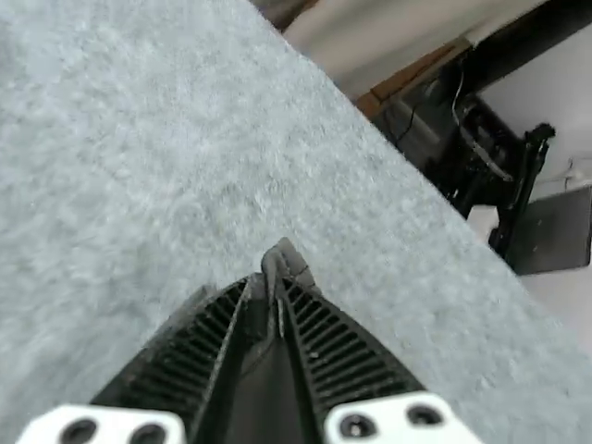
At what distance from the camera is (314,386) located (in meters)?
0.085

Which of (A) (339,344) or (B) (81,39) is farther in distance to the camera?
(B) (81,39)

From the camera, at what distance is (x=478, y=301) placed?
26.3 cm

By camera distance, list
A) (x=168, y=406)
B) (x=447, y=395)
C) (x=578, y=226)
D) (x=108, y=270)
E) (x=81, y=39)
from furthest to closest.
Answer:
(x=578, y=226)
(x=447, y=395)
(x=81, y=39)
(x=108, y=270)
(x=168, y=406)

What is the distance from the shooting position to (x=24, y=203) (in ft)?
0.571

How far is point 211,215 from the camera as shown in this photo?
0.676 feet

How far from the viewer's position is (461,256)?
26.7cm

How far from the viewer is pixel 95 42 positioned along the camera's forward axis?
20.8cm

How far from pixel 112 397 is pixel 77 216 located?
0.120m

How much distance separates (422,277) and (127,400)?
0.203 m

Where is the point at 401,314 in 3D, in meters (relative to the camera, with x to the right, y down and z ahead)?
(0.066, 0.055, 0.237)

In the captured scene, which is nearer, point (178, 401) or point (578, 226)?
point (178, 401)

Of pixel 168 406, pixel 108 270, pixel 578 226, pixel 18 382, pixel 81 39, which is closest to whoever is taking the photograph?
pixel 168 406

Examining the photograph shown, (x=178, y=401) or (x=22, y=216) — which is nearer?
(x=178, y=401)

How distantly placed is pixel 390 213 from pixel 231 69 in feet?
0.406

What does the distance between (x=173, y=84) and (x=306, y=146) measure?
0.258 ft

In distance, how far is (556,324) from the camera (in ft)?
0.941

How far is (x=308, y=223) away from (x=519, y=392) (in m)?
0.169

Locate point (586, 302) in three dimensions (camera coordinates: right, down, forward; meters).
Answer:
(0.542, 0.155, 0.756)

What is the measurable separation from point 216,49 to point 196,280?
128 millimetres

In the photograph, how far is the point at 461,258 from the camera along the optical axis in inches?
10.49

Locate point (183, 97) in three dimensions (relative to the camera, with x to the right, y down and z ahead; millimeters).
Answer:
(-52, -61, 217)

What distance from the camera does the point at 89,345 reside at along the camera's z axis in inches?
6.69
